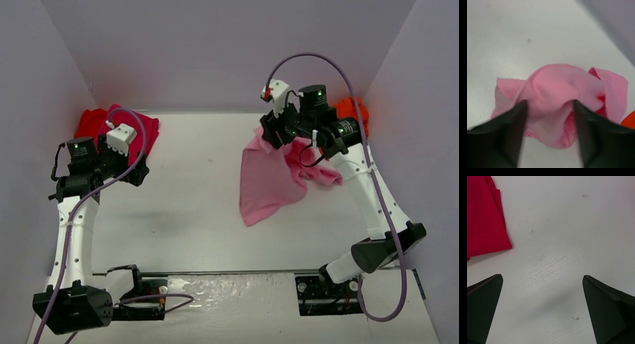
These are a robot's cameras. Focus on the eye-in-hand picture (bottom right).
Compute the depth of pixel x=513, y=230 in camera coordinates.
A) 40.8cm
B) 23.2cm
A) 40.8cm
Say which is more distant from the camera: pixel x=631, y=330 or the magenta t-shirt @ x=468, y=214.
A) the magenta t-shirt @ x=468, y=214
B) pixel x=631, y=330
A) the magenta t-shirt @ x=468, y=214
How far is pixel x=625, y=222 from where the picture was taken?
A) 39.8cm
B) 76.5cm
A) 39.8cm
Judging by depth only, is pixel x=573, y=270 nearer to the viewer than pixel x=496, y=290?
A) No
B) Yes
A) No
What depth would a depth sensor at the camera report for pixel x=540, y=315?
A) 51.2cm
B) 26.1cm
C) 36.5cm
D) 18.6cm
C) 36.5cm
